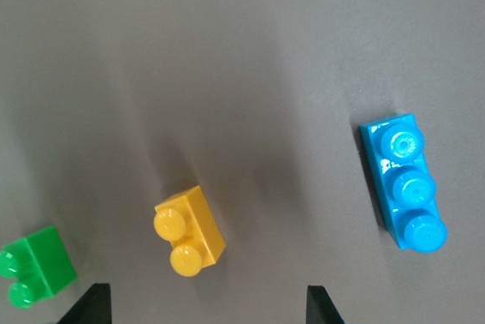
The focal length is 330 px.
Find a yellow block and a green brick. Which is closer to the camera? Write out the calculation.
Yellow block: at (190, 231), depth ≈ 26.9 cm
Green brick: at (32, 267), depth ≈ 31.6 cm
Depths: 26.9 < 31.6
Closer: yellow block
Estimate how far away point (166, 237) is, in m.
0.258
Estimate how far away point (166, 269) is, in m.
0.329
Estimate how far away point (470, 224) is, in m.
0.258
